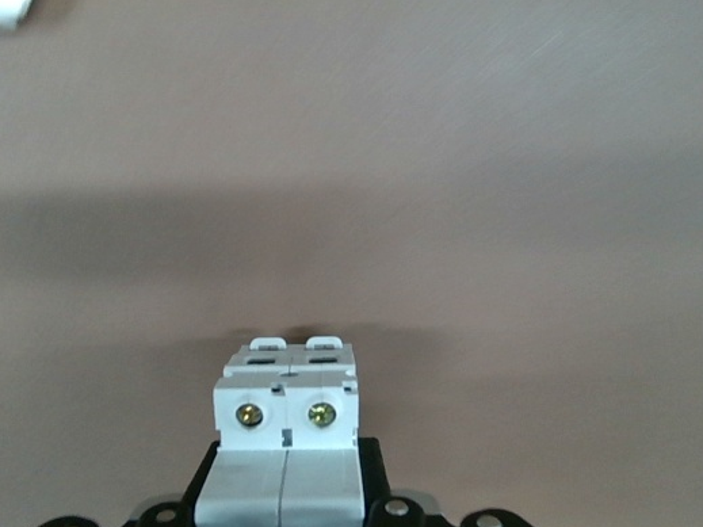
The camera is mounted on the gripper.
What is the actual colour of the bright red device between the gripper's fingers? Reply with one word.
White

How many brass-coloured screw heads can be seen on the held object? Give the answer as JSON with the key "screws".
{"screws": 2}

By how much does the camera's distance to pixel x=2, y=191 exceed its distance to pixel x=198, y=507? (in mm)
58

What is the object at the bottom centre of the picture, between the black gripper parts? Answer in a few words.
A circuit breaker

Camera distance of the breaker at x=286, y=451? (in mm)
127

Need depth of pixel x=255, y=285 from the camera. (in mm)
179

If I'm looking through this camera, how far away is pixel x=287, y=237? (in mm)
176

